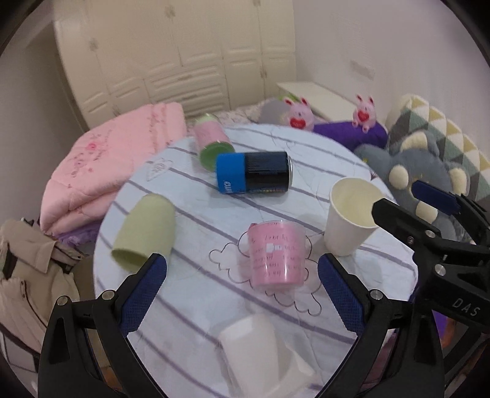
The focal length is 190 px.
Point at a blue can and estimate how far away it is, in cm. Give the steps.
Location: (249, 171)
Endpoints: (216, 173), (292, 171)
Span in pixels = sqrt((292 - 216)**2 + (173 - 171)**2) = 76 px
Real span ~ 10.8 cm
Distance = focal length * real span / span in pixels = 190 * 10.8 / 76 = 27.0 cm
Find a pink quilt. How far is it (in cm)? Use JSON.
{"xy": [82, 187], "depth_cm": 62.4}
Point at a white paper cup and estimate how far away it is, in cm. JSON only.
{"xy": [351, 224], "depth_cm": 15.8}
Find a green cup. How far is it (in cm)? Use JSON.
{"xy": [147, 232], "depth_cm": 20.1}
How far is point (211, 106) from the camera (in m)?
1.77
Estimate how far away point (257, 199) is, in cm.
29.6
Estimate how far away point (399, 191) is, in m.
0.53
